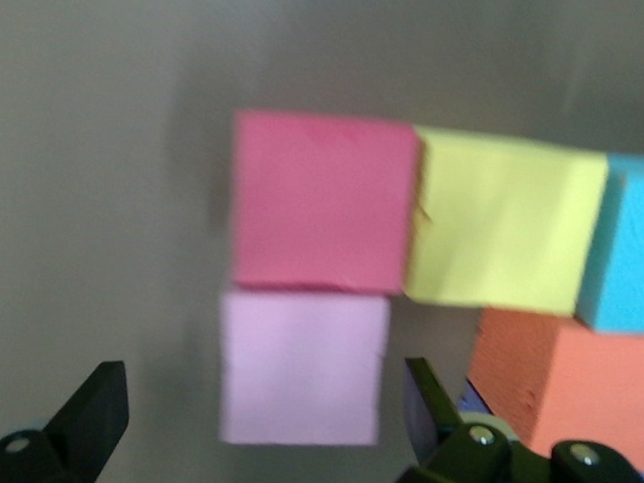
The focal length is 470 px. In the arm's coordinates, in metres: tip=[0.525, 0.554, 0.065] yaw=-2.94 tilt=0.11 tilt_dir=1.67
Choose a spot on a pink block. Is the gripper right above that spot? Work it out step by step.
Pink block: at (324, 185)
Going straight down, the gripper lands at: (266, 361)
Gap right in the picture ≈ 0.021 m
Gap up in the picture ≈ 0.062 m
Picture right, in the arm's axes = (cos(yaw), sin(yaw)) = (cos(-2.94), sin(-2.94)) = (-0.980, -0.200)
Picture up, in the arm's axes = (-sin(yaw), cos(yaw)) = (0.200, -0.980)
Move = gap right * picture right + gap up * picture up = 0.021 * (-0.980, -0.200) + 0.062 * (0.200, -0.980) = (-0.008, -0.065) m
Goal = tip + move = (0.525, 0.554) + (-0.008, -0.065) = (0.517, 0.489) m
Length of the move = sqrt((-0.008)^2 + (-0.065)^2) = 0.065 m
Lined up (within 0.02 m)? 0.065 >= 0.02, so no
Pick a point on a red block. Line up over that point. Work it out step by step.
Red block: at (562, 380)
Going straight down, the gripper lands at: (266, 361)
Gap right in the picture ≈ 0.112 m
Gap up in the picture ≈ -0.016 m
Picture right, in the arm's axes = (cos(yaw), sin(yaw)) = (cos(-2.94), sin(-2.94)) = (-0.980, -0.200)
Picture up, in the arm's axes = (-sin(yaw), cos(yaw)) = (0.200, -0.980)
Move = gap right * picture right + gap up * picture up = 0.112 * (-0.980, -0.200) + (-0.016) * (0.200, -0.980) = (-0.113, -0.007) m
Goal = tip + move = (0.525, 0.554) + (-0.113, -0.007) = (0.412, 0.547) m
Length of the move = sqrt((-0.113)^2 + (-0.007)^2) = 0.113 m
Lined up before moving (within 0.02 m)? 0.113 >= 0.02, so no
